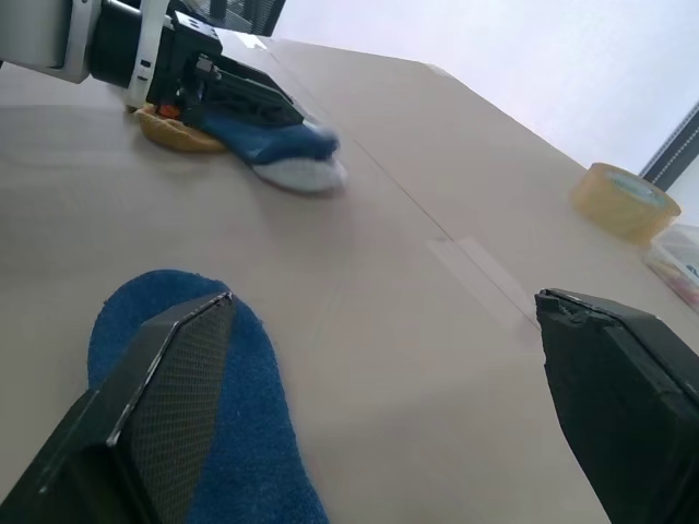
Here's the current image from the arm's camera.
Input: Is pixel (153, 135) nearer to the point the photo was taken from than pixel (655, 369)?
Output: Nope
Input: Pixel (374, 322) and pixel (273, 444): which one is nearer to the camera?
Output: The closer one is pixel (273, 444).
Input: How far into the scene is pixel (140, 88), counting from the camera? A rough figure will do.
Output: Roughly 0.29 m from the viewpoint.
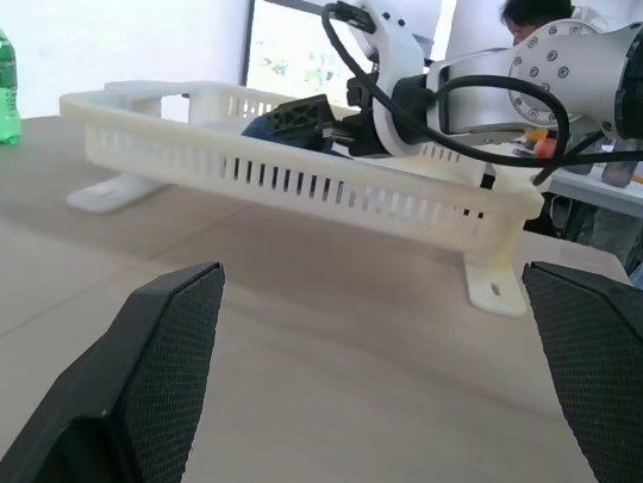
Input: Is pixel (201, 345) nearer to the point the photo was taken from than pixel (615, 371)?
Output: Nope
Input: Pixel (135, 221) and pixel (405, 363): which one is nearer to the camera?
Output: The closer one is pixel (405, 363).
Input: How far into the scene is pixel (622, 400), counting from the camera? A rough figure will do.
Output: Roughly 0.07 m from the viewpoint.
